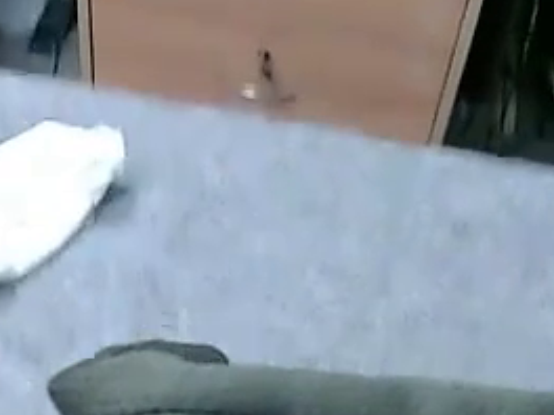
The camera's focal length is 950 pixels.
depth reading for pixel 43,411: 0.420m
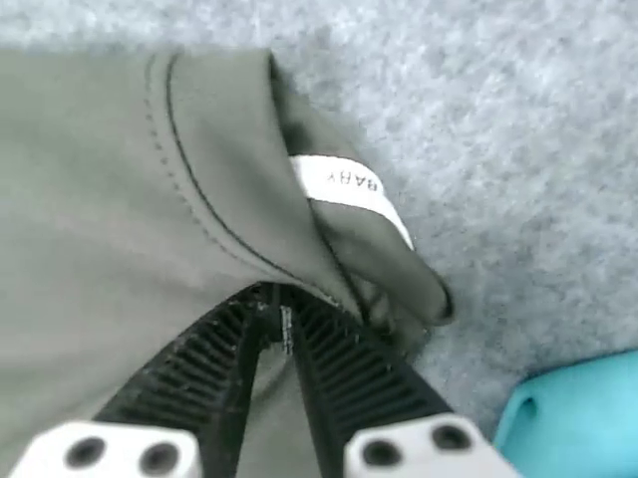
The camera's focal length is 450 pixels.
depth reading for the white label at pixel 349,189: 0.101m
